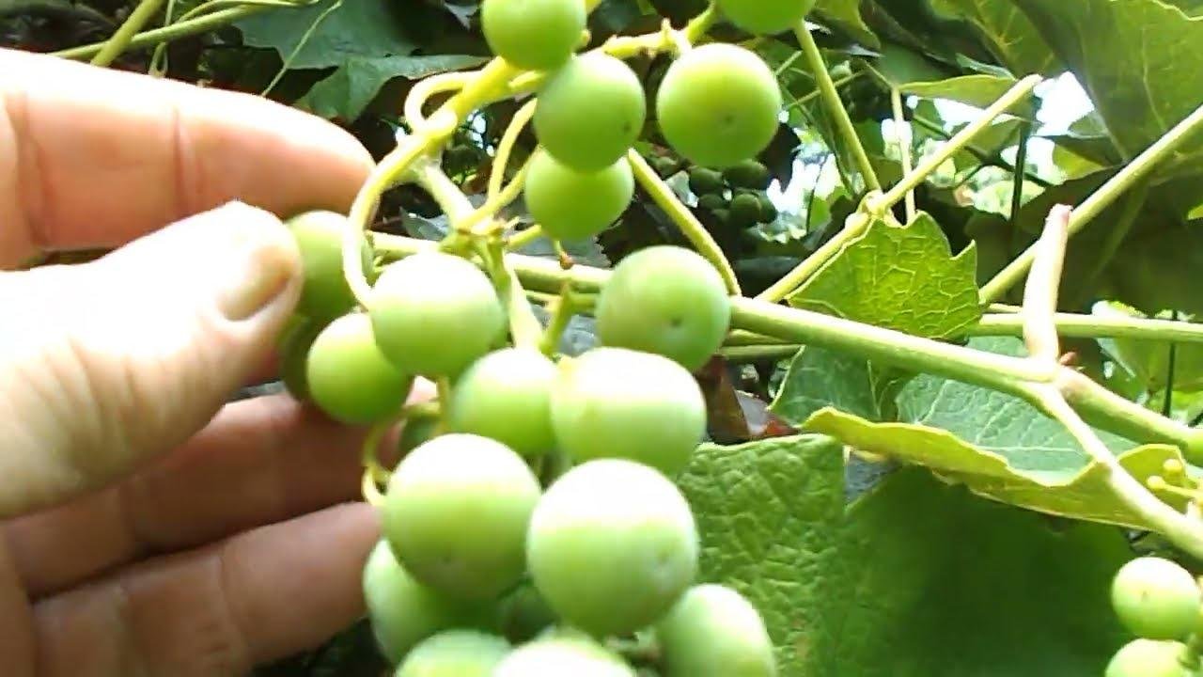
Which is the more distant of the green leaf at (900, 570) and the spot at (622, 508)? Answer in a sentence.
Of the green leaf at (900, 570) and the spot at (622, 508), the one sitting further away is the green leaf at (900, 570).
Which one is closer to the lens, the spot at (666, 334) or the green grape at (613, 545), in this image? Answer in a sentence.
Comparing the spot at (666, 334) and the green grape at (613, 545), the smaller distance from the camera belongs to the green grape at (613, 545).
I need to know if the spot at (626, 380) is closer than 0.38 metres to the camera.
yes
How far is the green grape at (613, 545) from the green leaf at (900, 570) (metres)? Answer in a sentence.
The distance from the green grape at (613, 545) to the green leaf at (900, 570) is 0.091 metres.
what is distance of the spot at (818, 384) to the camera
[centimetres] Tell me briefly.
The depth of the spot at (818, 384) is 29.1 centimetres.
